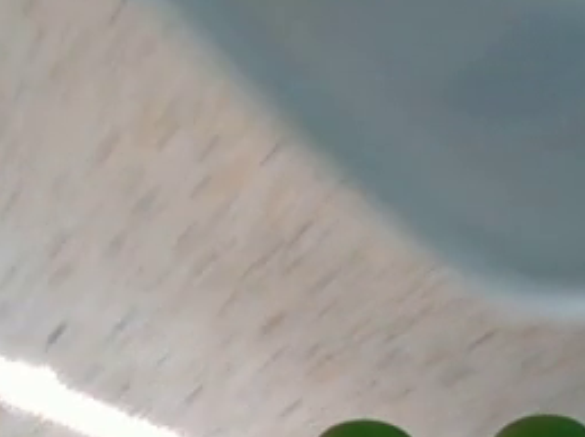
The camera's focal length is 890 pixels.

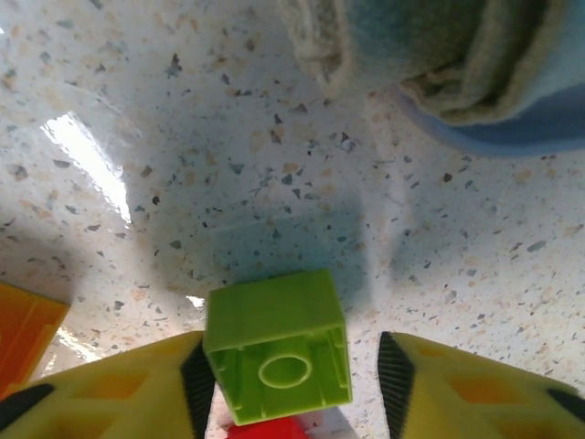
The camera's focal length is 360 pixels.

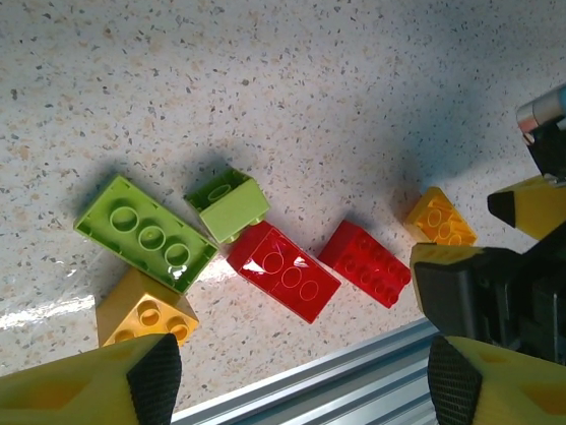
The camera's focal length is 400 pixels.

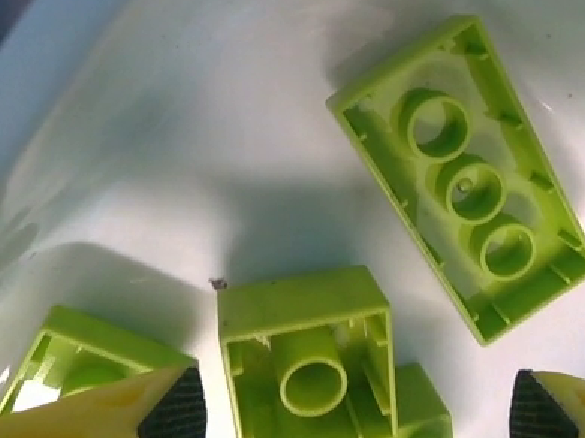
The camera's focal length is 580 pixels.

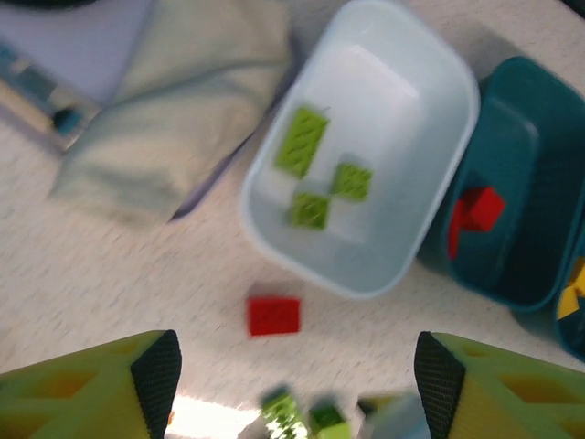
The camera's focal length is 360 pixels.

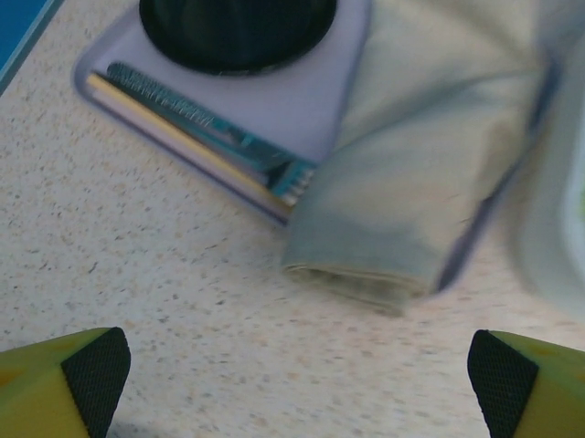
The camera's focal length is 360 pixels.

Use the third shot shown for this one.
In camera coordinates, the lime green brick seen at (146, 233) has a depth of 7.8 inches.
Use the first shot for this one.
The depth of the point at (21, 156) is 7.4 inches.
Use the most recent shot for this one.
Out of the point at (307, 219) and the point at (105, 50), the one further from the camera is the point at (105, 50).
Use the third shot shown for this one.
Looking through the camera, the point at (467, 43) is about 10.8 inches away.
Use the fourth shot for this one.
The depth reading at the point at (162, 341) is 5.1 inches.
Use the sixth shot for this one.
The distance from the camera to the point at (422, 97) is 9.0 inches.
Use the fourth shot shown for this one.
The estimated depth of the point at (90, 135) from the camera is 4.3 inches.
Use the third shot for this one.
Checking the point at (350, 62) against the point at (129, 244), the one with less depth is the point at (129, 244).
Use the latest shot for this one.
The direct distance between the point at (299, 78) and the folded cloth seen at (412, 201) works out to 5.2 inches.
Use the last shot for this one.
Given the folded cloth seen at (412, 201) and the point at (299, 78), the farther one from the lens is the point at (299, 78).
